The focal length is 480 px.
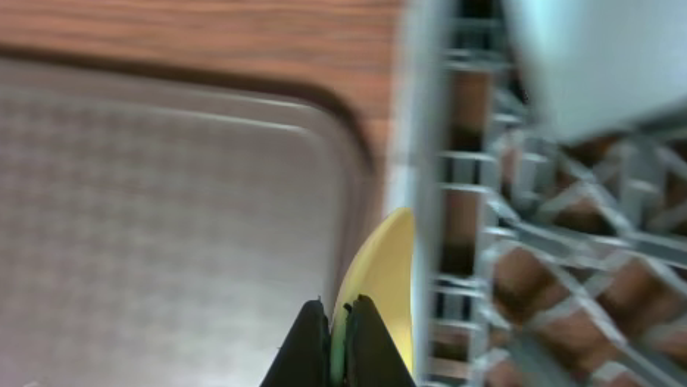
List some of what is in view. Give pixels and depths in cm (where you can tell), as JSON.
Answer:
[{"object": "white cup", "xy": [614, 19], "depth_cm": 13.2}, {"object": "grey dishwasher rack", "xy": [431, 167]}, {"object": "cream spoon", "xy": [381, 292]}]

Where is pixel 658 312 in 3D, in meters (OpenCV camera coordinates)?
(0.153, 0.058, 0.239)

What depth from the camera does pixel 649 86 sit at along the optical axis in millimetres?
151

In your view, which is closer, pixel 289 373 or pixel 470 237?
pixel 289 373

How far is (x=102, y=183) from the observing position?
0.273m

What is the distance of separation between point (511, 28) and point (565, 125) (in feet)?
0.328

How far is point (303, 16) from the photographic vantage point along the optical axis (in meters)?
0.261

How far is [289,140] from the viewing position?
0.854ft

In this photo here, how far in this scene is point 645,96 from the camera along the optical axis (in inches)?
6.10

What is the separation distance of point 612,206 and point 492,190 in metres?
0.055

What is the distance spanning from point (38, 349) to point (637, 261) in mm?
331

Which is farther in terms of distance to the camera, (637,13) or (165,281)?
(165,281)

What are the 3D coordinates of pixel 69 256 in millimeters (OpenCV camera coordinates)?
(-160, 37, 276)

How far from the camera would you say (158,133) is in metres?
0.268

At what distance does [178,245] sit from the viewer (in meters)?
0.269

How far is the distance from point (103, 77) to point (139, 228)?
0.090 meters

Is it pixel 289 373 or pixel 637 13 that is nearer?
pixel 289 373

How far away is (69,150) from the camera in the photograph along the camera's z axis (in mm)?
274
